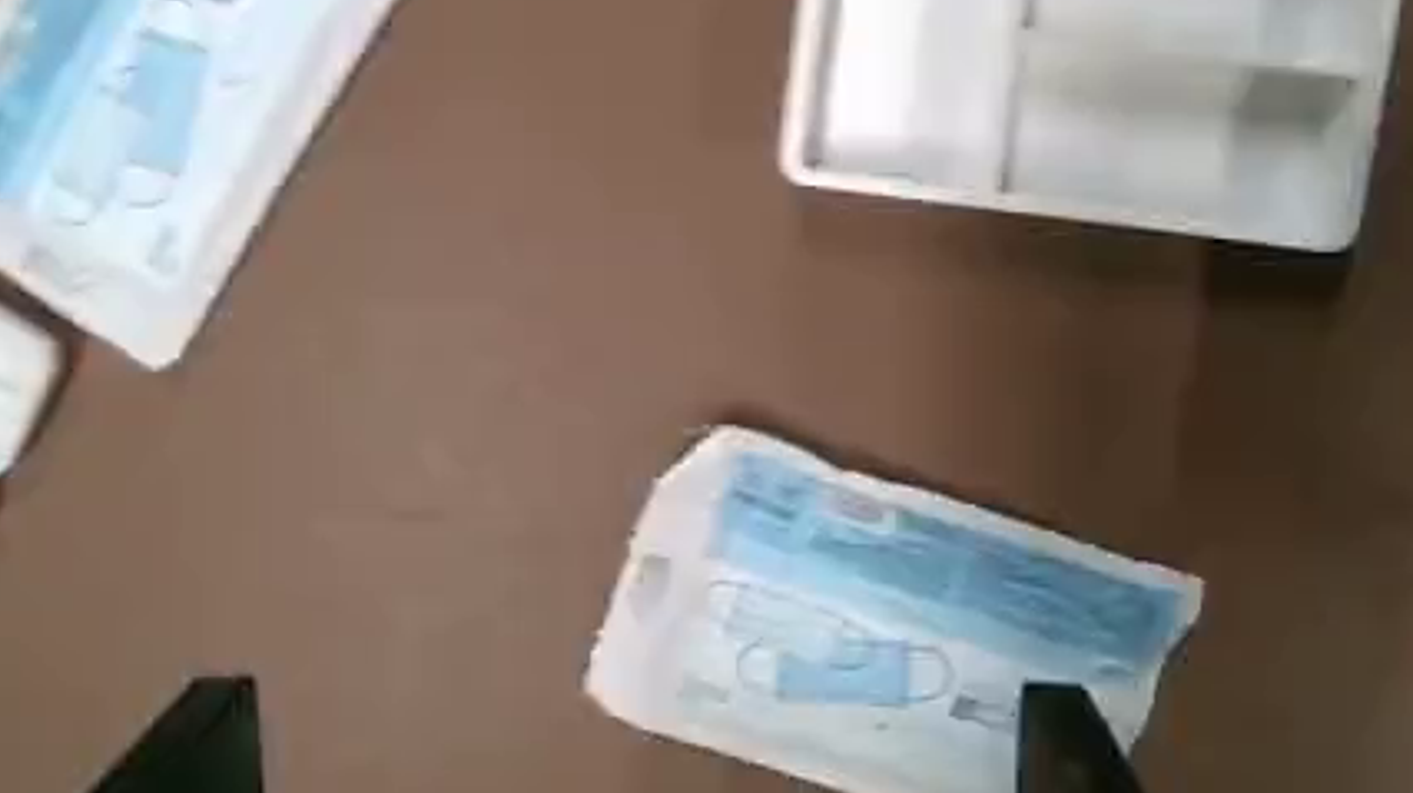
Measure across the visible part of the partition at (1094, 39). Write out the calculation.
Real size ≈ 24.1 cm
Edge pixels: (798, 3), (1387, 76)
Size in pixels = √((1387 - 798)² + (76 - 3)²) = 594 px
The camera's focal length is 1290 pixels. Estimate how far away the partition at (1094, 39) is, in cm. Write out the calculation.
Distance from the camera = focal length × real size / size in pixels = 1290 × 24.1 / 594 = 52.3 cm
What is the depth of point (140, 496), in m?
0.583
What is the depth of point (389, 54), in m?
0.559
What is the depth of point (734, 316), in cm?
56.5
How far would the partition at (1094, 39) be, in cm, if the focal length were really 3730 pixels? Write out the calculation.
Distance from the camera = focal length × real size / size in pixels = 3730 × 24.1 / 594 = 151.3 cm
